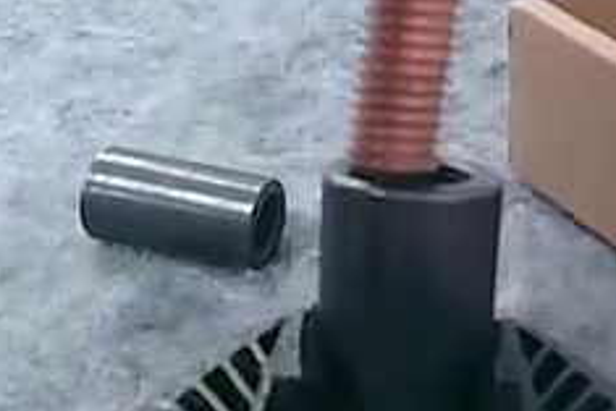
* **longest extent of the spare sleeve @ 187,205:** 36 mm.
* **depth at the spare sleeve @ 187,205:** 206 mm.
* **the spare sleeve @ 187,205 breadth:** 16 mm.
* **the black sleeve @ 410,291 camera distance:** 114 mm.
